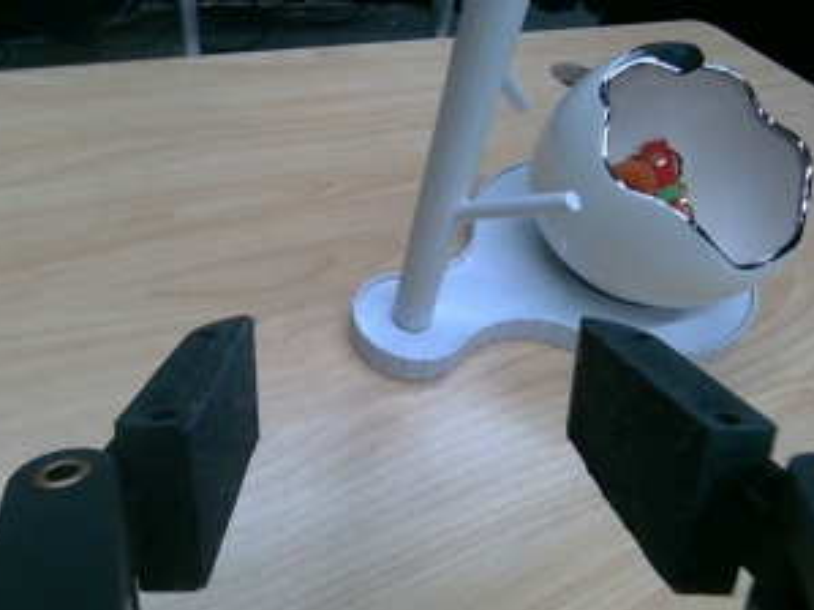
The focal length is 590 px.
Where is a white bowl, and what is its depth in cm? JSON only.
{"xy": [665, 257], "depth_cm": 25.6}
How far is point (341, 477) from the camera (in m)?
0.24
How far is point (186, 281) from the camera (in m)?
0.30
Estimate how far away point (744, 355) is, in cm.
32.2
